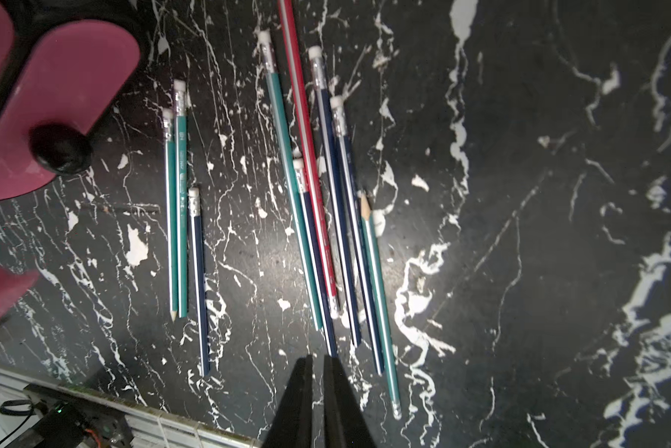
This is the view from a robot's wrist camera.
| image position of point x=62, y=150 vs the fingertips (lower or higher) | higher |
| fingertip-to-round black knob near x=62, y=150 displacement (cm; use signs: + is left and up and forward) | [+16.9, +5.7, +10.3] |
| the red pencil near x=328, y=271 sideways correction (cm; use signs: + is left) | -0.5 |
